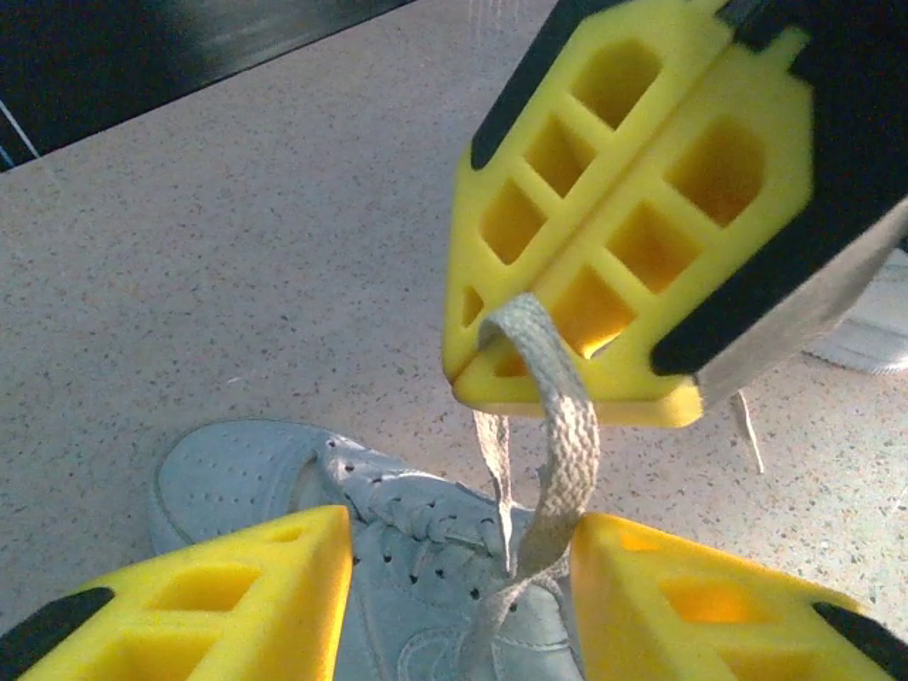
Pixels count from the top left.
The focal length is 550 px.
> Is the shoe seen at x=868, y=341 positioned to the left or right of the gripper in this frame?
Right, that's it.
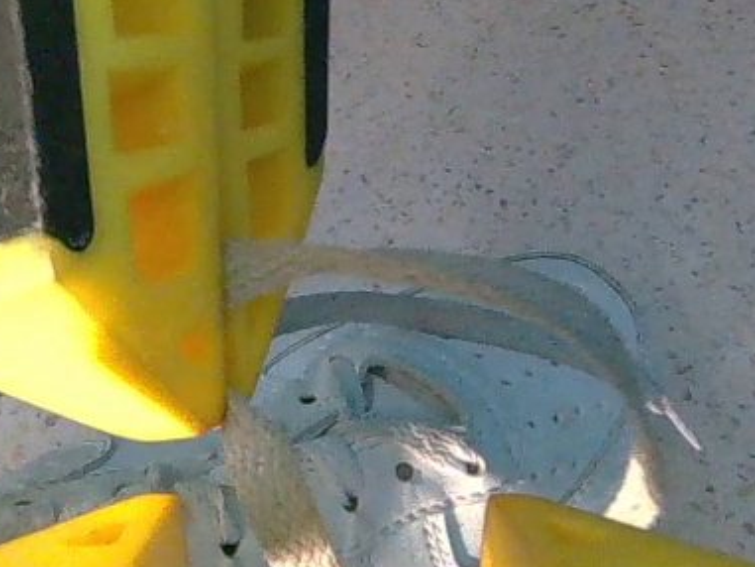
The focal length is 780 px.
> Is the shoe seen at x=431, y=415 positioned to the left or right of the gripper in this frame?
Right, that's it.
